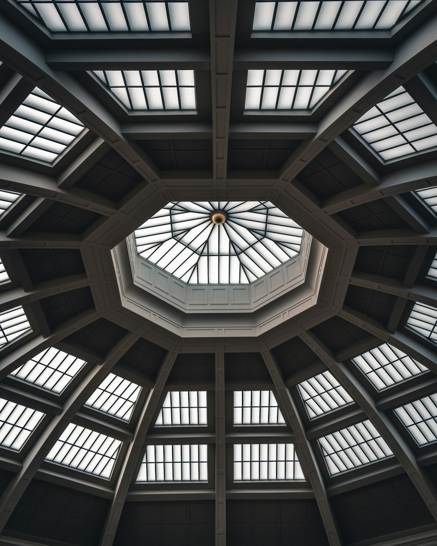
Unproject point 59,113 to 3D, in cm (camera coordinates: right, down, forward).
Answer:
(-506, -507, 1438)

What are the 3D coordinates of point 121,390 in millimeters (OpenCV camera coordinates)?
(-5618, 6810, 26203)

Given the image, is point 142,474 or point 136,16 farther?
point 142,474

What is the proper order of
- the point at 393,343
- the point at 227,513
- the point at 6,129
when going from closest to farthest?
the point at 6,129 < the point at 393,343 < the point at 227,513

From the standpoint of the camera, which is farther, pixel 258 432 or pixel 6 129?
pixel 258 432

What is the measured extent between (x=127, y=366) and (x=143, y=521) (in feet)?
32.8

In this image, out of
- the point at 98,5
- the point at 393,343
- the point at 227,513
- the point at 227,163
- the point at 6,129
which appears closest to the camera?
the point at 98,5

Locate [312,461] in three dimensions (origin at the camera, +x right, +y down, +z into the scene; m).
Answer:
(5.51, 11.00, 26.39)

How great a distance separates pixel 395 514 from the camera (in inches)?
1006

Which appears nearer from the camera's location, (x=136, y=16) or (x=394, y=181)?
(x=136, y=16)

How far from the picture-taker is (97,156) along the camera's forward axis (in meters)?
15.4

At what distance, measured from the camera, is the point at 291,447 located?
27906mm

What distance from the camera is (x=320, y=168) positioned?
16.8m

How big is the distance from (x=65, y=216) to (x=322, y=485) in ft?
68.5

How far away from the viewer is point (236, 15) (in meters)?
11.3

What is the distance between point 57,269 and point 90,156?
22.8 feet

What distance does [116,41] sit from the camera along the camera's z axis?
39.1 feet

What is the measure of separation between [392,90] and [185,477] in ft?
80.7

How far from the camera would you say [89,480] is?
2667cm

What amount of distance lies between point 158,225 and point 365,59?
1362cm

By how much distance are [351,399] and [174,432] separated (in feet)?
34.8

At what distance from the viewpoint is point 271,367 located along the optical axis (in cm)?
2480

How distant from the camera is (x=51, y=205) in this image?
690 inches
